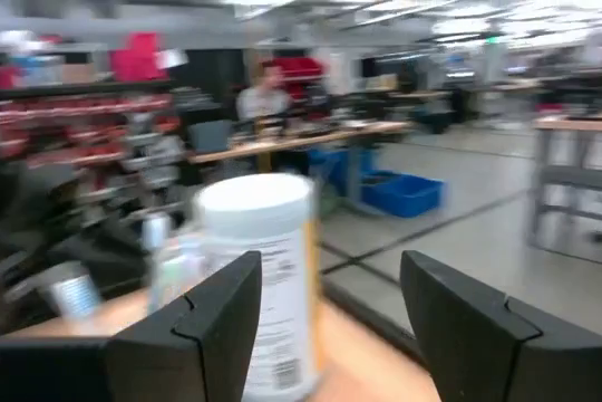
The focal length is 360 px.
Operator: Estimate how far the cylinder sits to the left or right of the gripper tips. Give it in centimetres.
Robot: 4.3cm left
